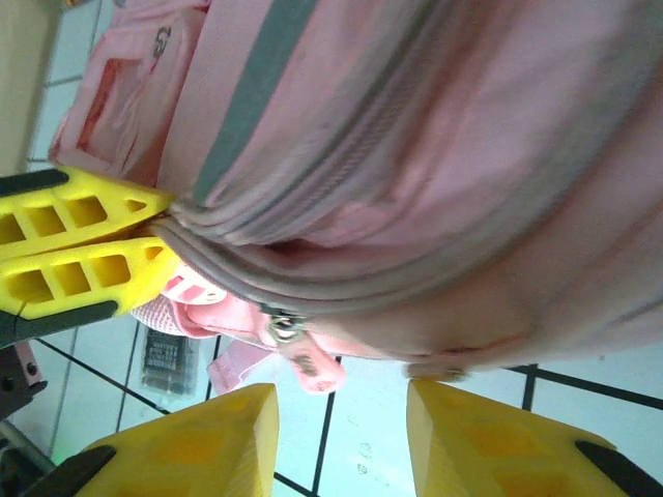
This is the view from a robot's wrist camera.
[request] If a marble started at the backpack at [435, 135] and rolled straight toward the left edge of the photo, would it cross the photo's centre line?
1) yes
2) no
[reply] 1
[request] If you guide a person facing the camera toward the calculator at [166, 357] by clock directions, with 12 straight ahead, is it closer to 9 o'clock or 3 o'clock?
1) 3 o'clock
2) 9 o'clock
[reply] 1
